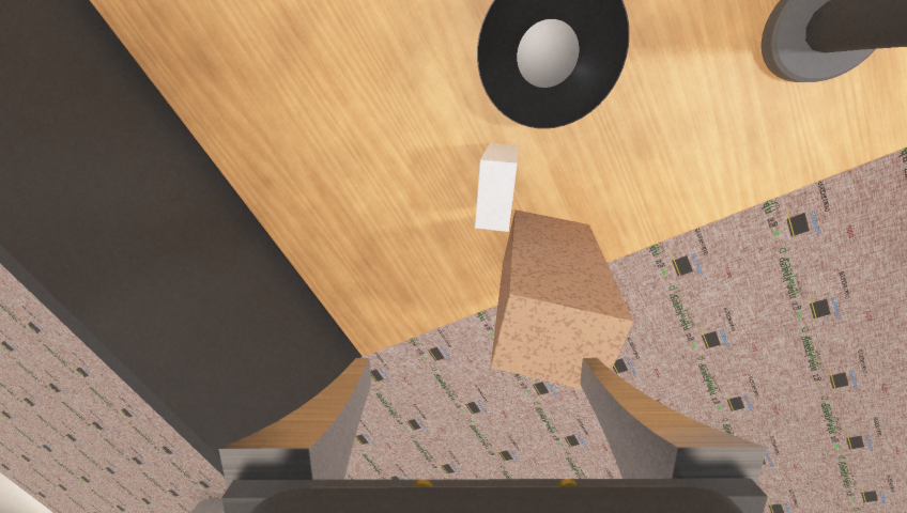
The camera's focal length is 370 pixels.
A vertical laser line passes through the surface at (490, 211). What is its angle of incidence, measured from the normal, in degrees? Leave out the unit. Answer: 0
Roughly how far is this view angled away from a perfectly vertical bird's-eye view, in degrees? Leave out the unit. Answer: 27
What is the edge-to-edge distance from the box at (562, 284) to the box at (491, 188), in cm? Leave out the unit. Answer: 1.2
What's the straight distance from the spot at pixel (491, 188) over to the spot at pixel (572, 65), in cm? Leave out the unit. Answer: 16.3
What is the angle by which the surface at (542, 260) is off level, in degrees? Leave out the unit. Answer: 90
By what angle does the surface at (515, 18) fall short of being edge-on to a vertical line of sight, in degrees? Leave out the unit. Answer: 45
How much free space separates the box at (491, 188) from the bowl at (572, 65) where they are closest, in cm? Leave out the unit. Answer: 2.6
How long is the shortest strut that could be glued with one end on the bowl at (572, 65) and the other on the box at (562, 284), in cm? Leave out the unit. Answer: 10.2
